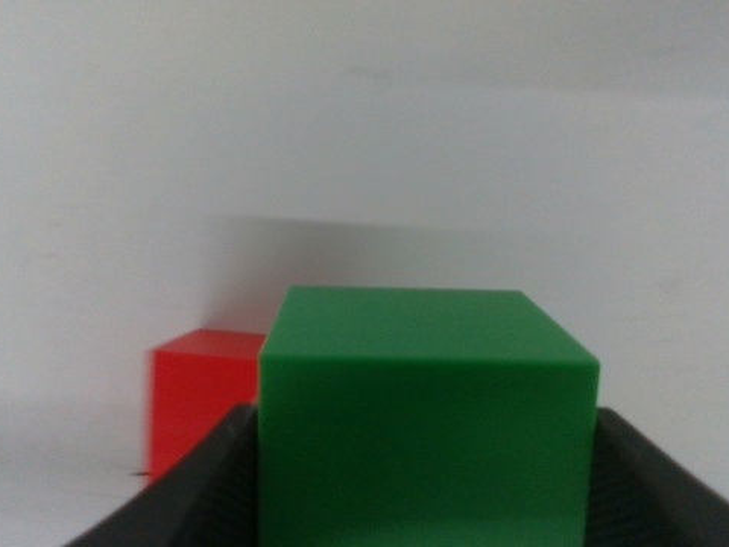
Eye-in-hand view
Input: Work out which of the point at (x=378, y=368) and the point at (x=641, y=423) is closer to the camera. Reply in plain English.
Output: Of the point at (x=641, y=423) and the point at (x=378, y=368), the one nearer the lens is the point at (x=378, y=368).
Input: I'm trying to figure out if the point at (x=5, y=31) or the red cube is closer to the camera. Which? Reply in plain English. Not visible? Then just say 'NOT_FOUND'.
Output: Of the point at (x=5, y=31) and the red cube, the shallower in depth is the red cube.
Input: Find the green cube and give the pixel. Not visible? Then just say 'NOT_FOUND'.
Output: (x=424, y=414)
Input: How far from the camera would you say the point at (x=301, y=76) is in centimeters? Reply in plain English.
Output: The z-distance from the camera to the point at (x=301, y=76) is 26.5 cm.
